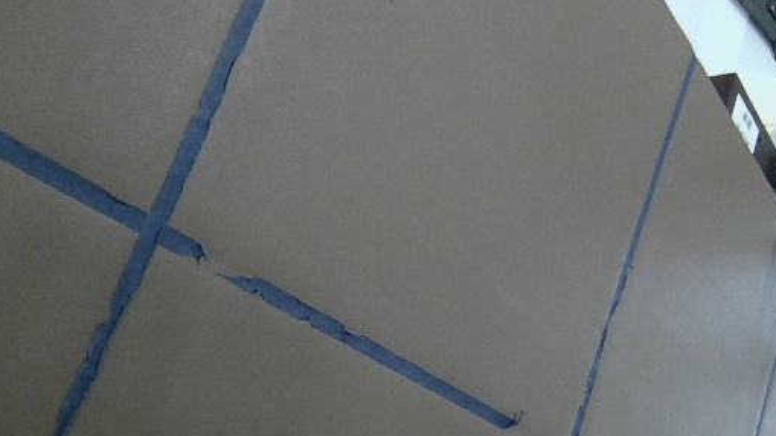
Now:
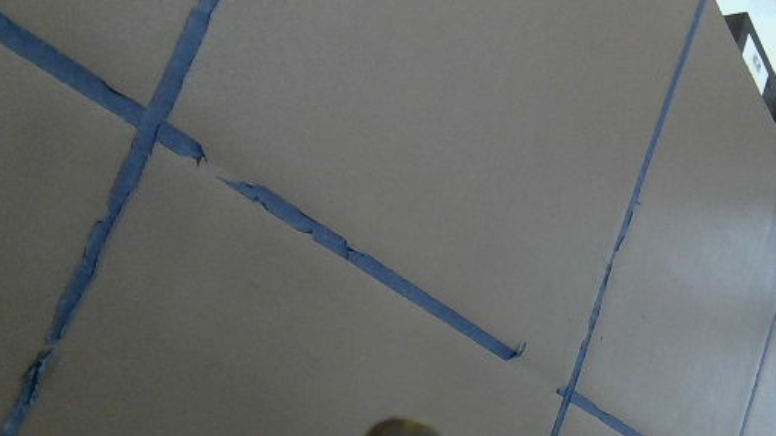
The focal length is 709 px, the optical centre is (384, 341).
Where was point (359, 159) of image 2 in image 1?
[354, 246]
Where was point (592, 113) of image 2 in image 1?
[583, 184]
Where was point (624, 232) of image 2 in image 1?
[619, 296]
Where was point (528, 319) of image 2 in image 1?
[524, 387]
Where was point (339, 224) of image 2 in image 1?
[335, 310]
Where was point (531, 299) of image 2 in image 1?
[527, 368]
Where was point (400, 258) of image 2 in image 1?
[396, 337]
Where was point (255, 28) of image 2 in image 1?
[252, 130]
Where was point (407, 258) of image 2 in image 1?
[403, 337]
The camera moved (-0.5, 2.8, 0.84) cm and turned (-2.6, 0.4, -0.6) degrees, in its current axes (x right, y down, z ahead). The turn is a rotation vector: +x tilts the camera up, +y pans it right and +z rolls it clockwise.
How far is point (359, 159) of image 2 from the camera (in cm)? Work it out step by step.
Match in image 1: (354, 246)
Lens distortion: small
Without the rotation = (354, 246) rotated by (2.6, -0.4, 0.6) degrees = (350, 213)
Disparity in y = 213 - 159 = 54 px
Pixels from centre = 213 - 341 = -128 px
Depth = (focal length * move down - pixels from centre * move ahead) / disparity = (709 * 2.8 - (-128) * 0.84) / 54 = (1985.2 - (-107.52)) / 54 = 2092.72 / 54 = 38.8 cm
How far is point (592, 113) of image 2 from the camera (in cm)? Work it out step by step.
Match in image 1: (583, 184)
Lens distortion: small
Without the rotation = (583, 184) rotated by (2.6, -0.4, 0.6) degrees = (582, 152)
Disparity in y = 152 - 113 = 39 px
Pixels from centre = 152 - 341 = -189 px
Depth = (focal length * move down - pixels from centre * move ahead) / disparity = (709 * 2.8 - (-189) * 0.84) / 39 = (1985.2 - (-158.76)) / 39 = 2143.96 / 39 = 55.0 cm
